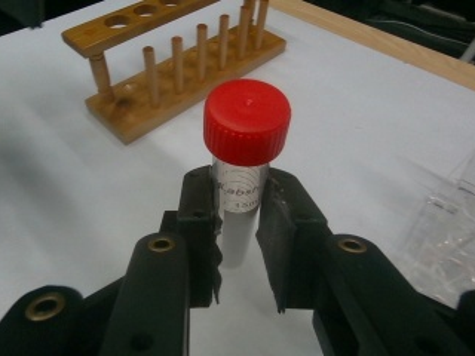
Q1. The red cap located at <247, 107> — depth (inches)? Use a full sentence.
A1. The distance from the camera to the red cap located at <247, 107> is 2.4 in.

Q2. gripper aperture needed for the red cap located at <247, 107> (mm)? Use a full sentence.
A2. Measured across, the red cap located at <247, 107> comes to 16 mm.

